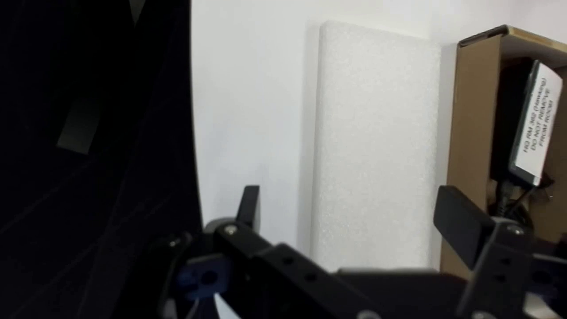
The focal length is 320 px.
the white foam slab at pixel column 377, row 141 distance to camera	287 millimetres
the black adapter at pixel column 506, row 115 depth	296 millimetres
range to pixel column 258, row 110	247 millimetres
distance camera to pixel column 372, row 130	284 millimetres
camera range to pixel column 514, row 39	273 millimetres
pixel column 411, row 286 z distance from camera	90 millimetres
